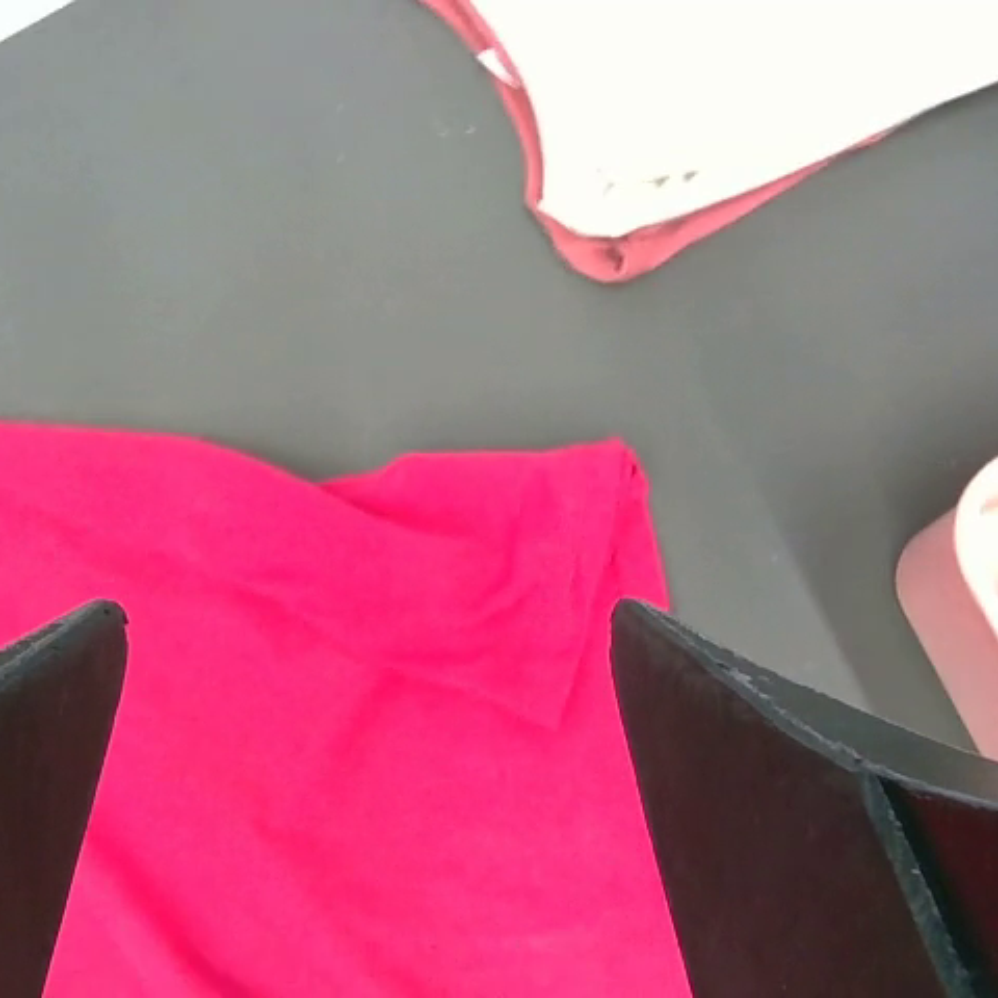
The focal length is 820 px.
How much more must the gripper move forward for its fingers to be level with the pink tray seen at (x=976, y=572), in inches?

1.7 inches in the pointing direction.

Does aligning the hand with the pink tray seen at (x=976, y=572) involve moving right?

yes

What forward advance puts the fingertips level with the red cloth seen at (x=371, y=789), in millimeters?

I'd say 41 millimeters.

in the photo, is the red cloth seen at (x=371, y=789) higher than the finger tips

No.

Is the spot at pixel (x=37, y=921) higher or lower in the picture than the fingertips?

The spot at pixel (x=37, y=921) is lower in the picture.

